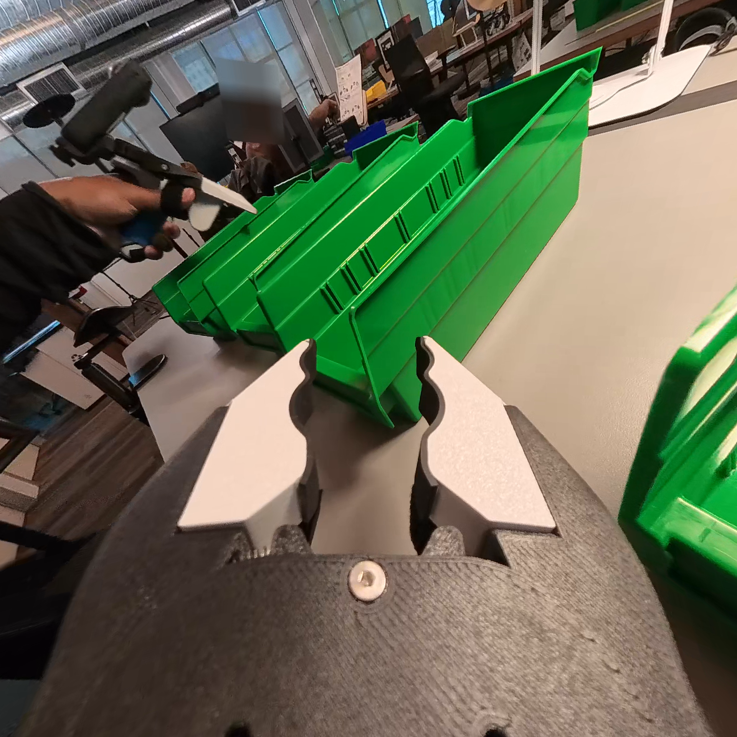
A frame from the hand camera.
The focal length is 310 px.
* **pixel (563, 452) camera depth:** 0.154 meters
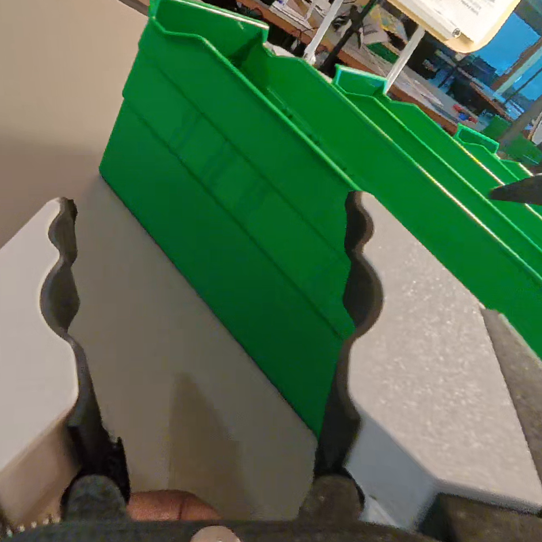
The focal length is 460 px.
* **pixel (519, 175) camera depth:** 0.546 meters
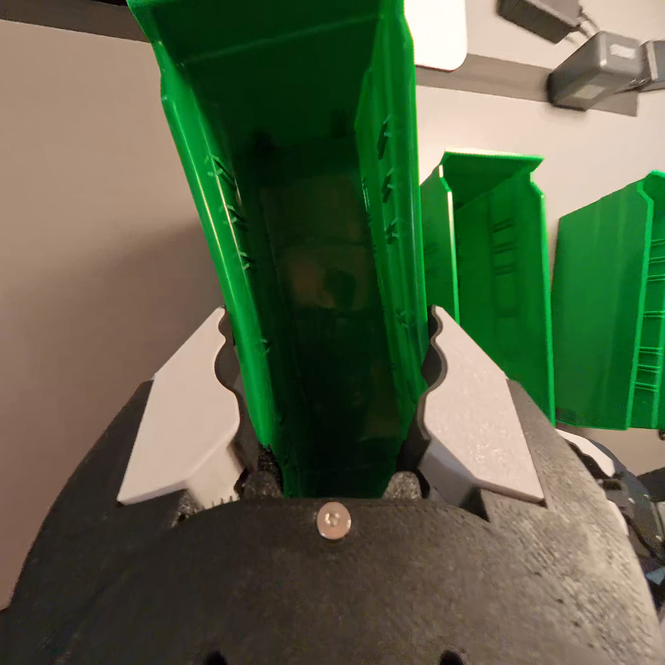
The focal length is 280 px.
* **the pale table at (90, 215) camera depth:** 0.252 meters
